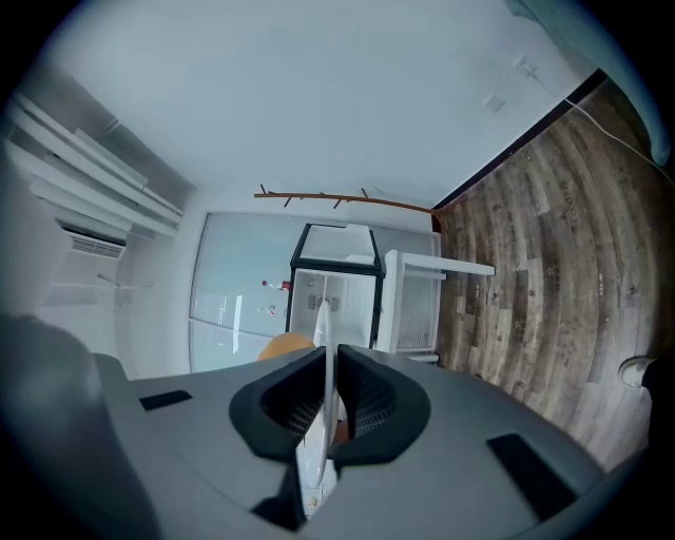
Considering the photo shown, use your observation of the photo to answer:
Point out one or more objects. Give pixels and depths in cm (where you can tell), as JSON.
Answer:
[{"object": "plate", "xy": [329, 369]}, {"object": "food", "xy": [282, 345], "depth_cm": 11.8}]

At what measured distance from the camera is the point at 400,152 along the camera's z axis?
81.3 cm

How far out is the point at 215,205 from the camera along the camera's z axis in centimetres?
124.9

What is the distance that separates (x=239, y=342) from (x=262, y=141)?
4.959 feet

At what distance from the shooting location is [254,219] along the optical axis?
1.272 metres

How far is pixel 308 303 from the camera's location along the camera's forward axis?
93.6cm

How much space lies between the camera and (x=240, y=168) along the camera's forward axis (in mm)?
1026

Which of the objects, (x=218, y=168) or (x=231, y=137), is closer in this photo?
(x=231, y=137)

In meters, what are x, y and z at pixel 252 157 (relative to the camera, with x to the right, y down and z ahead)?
(-0.600, -0.782, 0.926)

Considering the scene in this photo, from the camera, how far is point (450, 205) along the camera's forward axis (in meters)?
1.168

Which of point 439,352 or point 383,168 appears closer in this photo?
point 383,168

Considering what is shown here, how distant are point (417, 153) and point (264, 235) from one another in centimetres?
127.4

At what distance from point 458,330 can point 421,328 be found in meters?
0.324

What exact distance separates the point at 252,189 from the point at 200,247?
2.385 feet

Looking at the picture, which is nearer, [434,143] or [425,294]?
[434,143]

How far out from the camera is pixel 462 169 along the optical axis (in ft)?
2.630

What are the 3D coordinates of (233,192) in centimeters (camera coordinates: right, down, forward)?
(-97.3, -70.7, 126.8)

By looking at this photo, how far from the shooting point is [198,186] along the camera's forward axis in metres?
1.205
